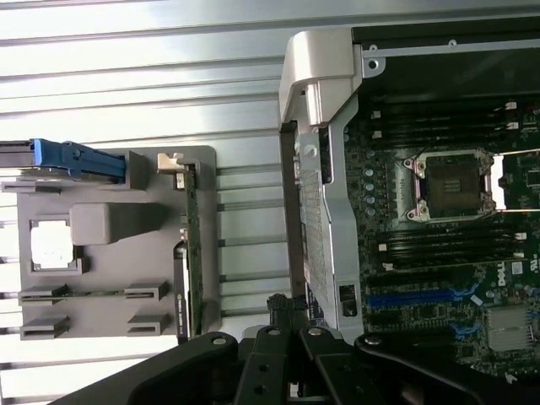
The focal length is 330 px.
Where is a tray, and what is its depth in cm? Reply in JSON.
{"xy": [109, 223], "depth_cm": 22.6}
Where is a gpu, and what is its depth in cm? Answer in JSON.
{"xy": [191, 253], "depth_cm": 29.5}
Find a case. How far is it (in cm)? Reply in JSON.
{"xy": [325, 212], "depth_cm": 21.2}
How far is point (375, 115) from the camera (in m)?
0.335
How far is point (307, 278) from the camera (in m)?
0.334
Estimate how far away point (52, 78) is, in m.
0.367
